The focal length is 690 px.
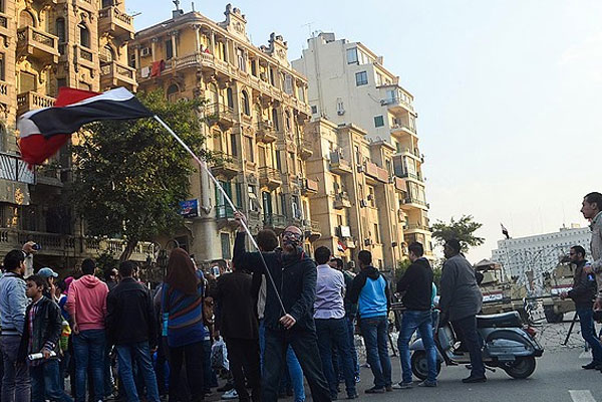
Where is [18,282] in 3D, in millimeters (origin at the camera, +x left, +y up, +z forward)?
(3063, -887, 7469)

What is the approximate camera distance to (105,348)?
30.2ft

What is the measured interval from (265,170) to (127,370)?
3697 cm

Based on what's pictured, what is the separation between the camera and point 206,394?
10.5 meters

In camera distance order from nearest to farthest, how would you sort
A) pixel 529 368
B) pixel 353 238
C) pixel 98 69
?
pixel 529 368 → pixel 98 69 → pixel 353 238

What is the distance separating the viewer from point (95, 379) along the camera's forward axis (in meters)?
8.84

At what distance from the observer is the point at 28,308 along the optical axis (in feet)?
24.8

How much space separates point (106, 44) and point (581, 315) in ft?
98.7

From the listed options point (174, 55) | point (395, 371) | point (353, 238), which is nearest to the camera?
point (395, 371)

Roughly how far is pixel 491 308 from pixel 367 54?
5103cm

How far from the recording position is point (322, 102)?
224 ft

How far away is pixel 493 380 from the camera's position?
9.85 m

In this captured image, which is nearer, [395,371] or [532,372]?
[532,372]

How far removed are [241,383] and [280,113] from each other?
138 feet

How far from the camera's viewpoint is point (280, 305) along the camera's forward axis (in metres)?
6.71

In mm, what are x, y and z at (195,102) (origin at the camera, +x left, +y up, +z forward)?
(4818, 4498, 31344)

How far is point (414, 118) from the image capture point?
237 ft

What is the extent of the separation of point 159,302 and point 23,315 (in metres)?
2.12

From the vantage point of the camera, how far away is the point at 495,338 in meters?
10.0

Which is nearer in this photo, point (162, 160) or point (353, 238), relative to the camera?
point (162, 160)

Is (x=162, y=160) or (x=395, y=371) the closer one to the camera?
(x=395, y=371)

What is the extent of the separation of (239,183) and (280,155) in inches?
255

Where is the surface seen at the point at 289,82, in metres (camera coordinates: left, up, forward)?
(0.87, 8.90, 51.97)
